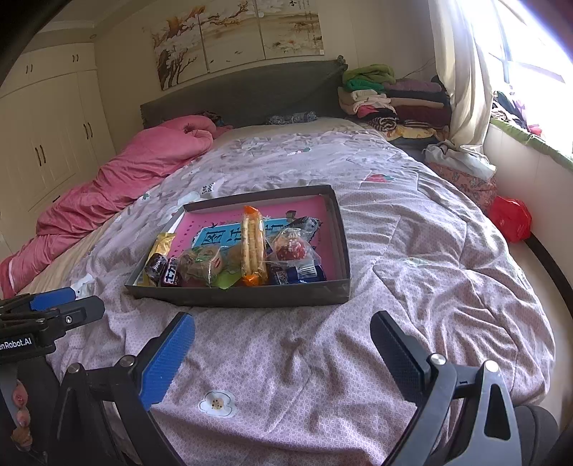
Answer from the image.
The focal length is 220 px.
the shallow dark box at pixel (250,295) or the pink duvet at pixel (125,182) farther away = pink duvet
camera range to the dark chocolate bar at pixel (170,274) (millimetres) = 273
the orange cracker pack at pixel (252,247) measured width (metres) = 0.025
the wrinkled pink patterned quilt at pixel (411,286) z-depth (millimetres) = 221
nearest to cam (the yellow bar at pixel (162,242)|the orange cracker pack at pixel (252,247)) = orange cracker pack
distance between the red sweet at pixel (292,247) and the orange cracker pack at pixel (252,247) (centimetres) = 4.3
